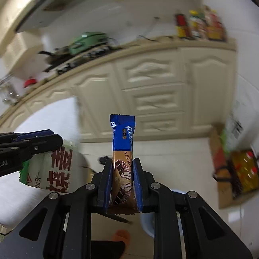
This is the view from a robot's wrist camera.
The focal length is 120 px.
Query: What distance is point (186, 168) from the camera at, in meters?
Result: 0.807 m
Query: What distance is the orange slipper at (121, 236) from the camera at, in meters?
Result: 0.518 m
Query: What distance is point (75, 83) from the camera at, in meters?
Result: 0.800 m
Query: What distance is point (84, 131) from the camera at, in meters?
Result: 1.155 m
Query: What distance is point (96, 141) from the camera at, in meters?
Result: 1.233 m
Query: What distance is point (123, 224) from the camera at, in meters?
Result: 0.603 m
